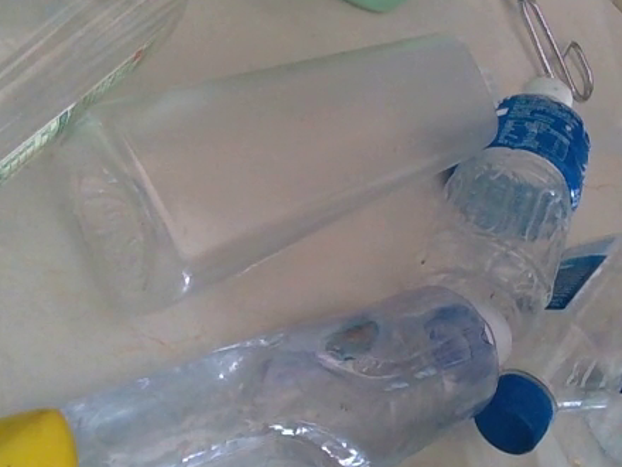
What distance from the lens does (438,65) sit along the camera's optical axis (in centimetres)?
23.0

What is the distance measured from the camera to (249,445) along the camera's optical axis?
152 mm

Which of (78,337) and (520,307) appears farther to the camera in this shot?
(520,307)

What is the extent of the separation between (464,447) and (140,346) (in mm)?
160

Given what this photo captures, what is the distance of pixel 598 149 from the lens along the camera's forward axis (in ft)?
1.377

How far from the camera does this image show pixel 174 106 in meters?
0.159

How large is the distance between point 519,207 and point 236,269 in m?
0.141

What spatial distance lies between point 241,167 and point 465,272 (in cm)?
11.2

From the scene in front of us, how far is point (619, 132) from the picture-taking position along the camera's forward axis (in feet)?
1.478

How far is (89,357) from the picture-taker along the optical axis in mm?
174

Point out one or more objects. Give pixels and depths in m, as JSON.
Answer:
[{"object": "loose bottles", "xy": [354, 372], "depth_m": 0.176}]

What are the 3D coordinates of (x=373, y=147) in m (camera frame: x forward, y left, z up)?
(0.200, -0.023, 0.031)

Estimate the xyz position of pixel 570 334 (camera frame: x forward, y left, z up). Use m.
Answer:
(0.248, -0.119, -0.046)

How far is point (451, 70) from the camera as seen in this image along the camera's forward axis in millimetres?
233

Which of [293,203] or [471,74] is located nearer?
[293,203]

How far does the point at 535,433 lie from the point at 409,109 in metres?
0.145

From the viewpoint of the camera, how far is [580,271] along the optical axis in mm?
280

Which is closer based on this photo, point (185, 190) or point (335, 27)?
point (185, 190)
